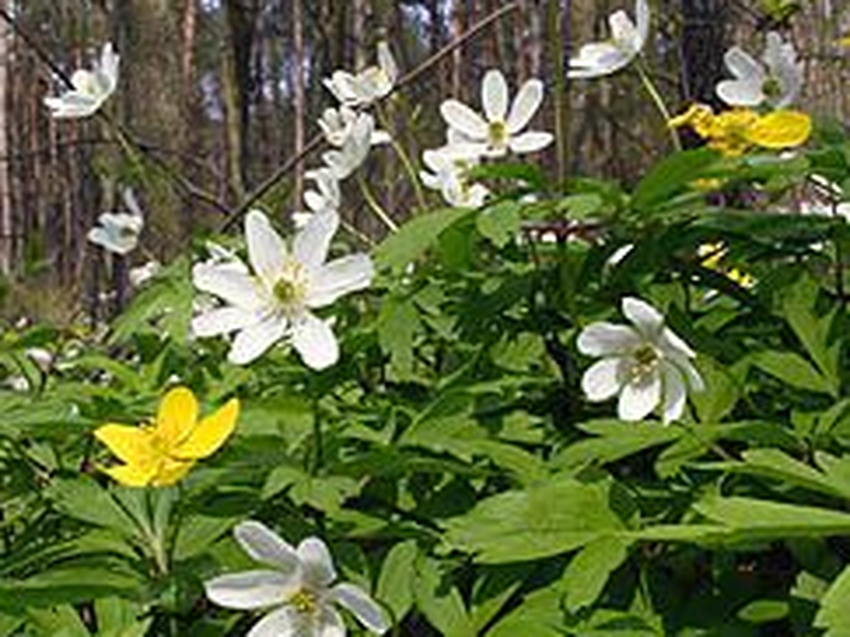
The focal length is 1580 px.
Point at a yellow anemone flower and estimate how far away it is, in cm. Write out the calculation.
Pixel: (169, 439)
Edges: (110, 470), (239, 407)
Apparent span = sqrt((239 - 110)^2 + (470 - 407)^2) = 144 px
Physical span: about 2.8 cm
Distance = focal length * physical span / apparent span = 1580 * 2.8 / 144 = 30.7 cm
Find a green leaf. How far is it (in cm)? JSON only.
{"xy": [781, 519], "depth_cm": 28.2}
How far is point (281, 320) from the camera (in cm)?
34.9
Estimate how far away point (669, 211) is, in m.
0.35
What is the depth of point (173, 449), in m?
0.31
